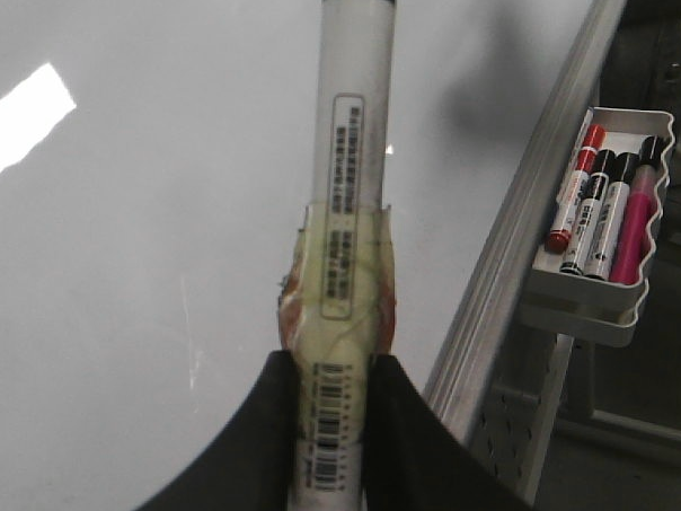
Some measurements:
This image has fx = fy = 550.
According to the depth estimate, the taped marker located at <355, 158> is 89 mm from the camera.
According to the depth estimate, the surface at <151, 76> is 213 mm from the camera.
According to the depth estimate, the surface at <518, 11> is 324 mm from the camera.
